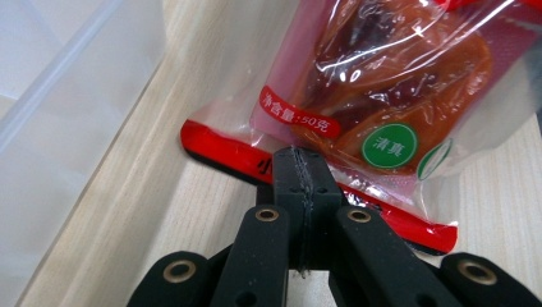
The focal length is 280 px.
**Question:** What's the camera's distance to the spot at (101,49)? Tell me briefly.
**Answer:** 78 millimeters from the camera.

**Question:** Is a snack packet in the frame? Yes or no?
**Answer:** Yes.

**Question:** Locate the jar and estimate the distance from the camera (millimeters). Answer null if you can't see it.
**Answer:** null

